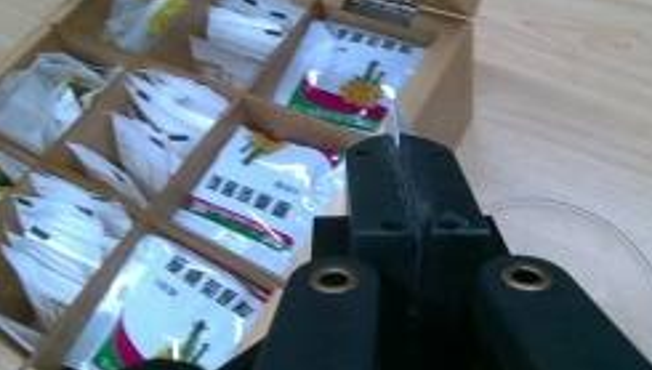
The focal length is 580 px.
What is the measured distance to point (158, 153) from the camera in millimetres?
267

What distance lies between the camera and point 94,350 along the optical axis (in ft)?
0.760

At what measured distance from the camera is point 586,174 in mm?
292

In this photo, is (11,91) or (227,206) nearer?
(227,206)

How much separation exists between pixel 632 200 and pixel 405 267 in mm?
245

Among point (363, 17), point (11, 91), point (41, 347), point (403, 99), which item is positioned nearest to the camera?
point (41, 347)

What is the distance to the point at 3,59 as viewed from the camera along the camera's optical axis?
316mm

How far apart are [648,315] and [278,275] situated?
0.124m

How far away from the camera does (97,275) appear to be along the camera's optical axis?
0.757 ft

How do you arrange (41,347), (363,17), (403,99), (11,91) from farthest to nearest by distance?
(11,91), (363,17), (403,99), (41,347)

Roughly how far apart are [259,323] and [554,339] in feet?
0.504

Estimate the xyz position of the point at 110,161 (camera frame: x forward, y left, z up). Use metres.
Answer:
(0.295, 0.109, 0.012)

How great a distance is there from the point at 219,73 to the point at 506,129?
15.8 cm

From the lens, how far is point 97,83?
30.1cm

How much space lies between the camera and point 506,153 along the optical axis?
307mm

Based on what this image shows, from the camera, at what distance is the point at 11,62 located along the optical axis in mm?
312

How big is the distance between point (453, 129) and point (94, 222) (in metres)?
0.176

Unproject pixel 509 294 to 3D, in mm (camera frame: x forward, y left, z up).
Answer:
(69, -22, -13)

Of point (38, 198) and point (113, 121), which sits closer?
point (38, 198)

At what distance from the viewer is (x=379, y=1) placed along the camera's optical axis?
281 millimetres

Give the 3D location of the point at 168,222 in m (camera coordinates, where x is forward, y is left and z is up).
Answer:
(0.241, 0.064, -0.015)

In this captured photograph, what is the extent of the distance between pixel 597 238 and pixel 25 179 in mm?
237

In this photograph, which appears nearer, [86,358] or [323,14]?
[86,358]
